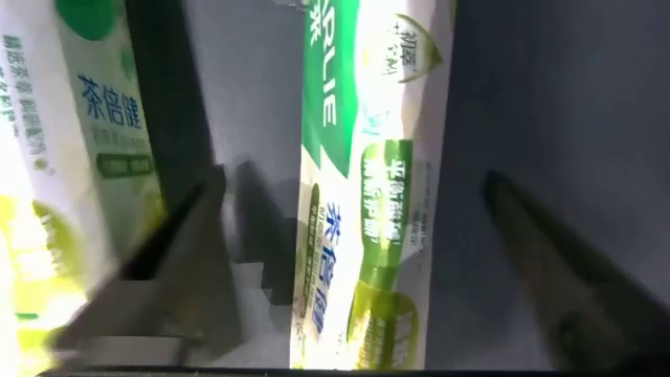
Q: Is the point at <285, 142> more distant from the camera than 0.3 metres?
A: nope
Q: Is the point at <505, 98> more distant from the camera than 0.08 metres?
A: yep
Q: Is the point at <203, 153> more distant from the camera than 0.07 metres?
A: yep
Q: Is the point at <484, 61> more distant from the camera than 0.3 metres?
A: nope
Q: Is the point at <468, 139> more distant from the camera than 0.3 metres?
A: nope
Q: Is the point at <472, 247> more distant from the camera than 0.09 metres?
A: yep
